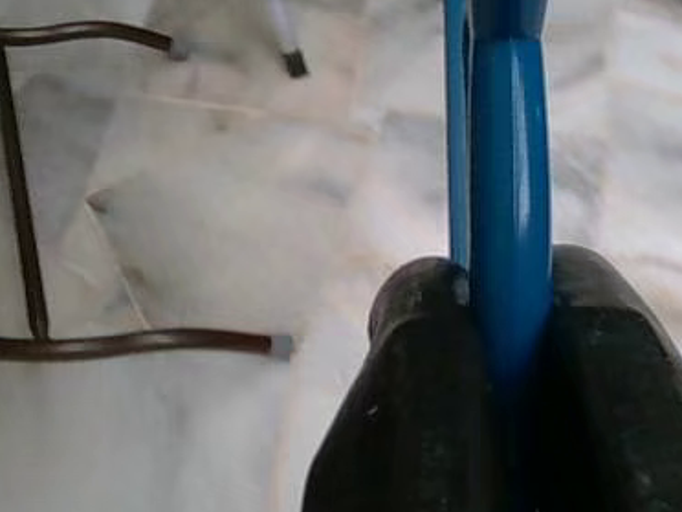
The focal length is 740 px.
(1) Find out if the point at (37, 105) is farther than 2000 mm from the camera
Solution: Nope
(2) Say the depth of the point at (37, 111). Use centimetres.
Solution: The depth is 96.6 cm.
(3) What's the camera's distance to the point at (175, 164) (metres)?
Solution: Somewhere near 0.895 m.
